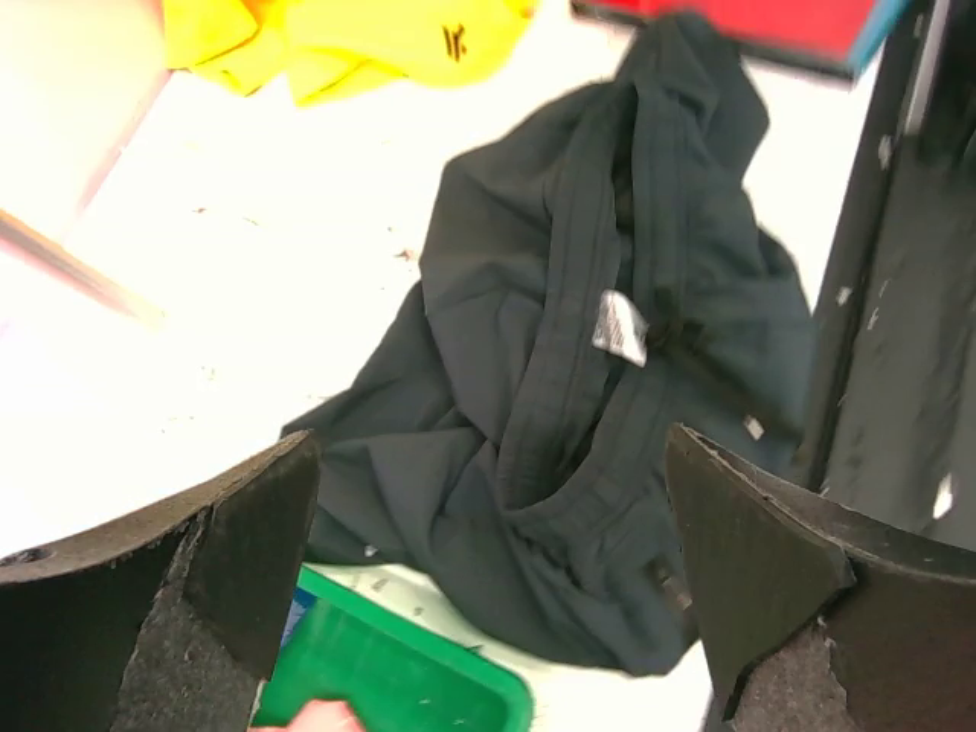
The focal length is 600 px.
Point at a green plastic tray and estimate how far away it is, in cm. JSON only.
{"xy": [407, 679], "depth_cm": 38.3}
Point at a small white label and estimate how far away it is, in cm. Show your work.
Position in the image: (621, 327)
Edges: (618, 355), (629, 301)
Apparent size = √((629 - 618)² + (355 - 301)²) = 55 px
Physical size ≈ 3.7 cm
Depth = focal length · physical size / apparent size = 600 · 3.7 / 55 = 40.4 cm
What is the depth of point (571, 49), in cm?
53.2
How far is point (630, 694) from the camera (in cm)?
35.1
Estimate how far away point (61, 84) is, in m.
0.59
